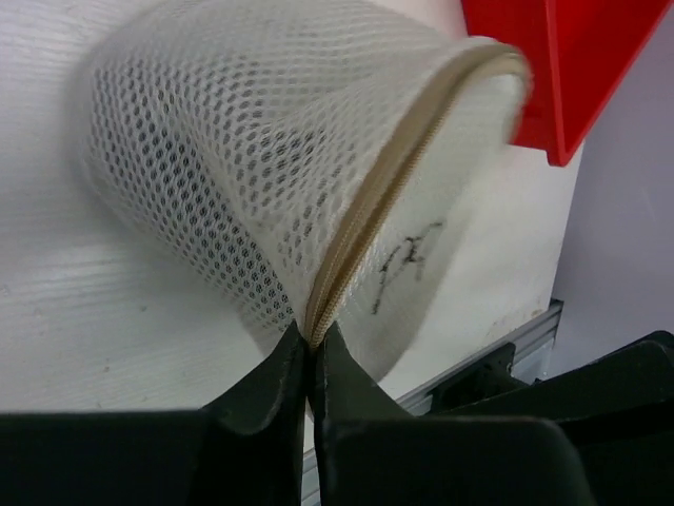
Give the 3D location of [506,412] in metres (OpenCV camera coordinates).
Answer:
(0.061, 0.059, 0.154)

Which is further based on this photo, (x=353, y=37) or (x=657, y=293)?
(x=657, y=293)

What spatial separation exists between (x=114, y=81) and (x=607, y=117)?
2.363 ft

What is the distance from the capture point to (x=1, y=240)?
174 mm

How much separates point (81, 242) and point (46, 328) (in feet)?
0.143

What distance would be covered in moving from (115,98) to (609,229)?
0.734m

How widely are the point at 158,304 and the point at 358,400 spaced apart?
0.183 m

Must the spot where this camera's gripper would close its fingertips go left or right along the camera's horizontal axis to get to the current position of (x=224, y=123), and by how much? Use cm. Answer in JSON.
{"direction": "left", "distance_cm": 3.2}

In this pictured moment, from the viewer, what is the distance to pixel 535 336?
2.248ft

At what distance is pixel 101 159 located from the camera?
173 millimetres

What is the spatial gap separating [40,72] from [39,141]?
2.8cm

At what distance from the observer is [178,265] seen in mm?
230

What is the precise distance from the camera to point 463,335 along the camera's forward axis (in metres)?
0.502

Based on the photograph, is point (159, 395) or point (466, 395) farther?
point (466, 395)

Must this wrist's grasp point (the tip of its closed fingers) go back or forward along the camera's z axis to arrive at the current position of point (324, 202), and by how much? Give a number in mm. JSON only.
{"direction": "back", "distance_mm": 33}

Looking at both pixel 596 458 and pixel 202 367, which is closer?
pixel 596 458

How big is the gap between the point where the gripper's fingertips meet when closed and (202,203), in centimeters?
6.3

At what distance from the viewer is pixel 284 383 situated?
3.46 inches

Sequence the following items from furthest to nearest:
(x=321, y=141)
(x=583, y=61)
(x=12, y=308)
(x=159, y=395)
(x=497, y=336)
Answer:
(x=497, y=336), (x=583, y=61), (x=159, y=395), (x=12, y=308), (x=321, y=141)

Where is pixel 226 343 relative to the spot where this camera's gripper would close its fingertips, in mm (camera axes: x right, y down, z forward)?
(-68, 32, 117)

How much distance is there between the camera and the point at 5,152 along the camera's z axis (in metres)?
0.167

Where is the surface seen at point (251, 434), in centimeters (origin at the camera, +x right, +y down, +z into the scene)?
(-0.9, 1.8, 4.1)

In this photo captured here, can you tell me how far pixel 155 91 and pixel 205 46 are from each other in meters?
0.025

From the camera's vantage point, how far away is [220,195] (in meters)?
0.149

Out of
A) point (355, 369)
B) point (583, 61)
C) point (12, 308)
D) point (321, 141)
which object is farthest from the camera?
point (583, 61)

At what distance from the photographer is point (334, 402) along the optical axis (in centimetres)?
7.7

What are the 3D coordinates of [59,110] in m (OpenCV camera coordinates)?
(-0.123, -0.063, 0.176)
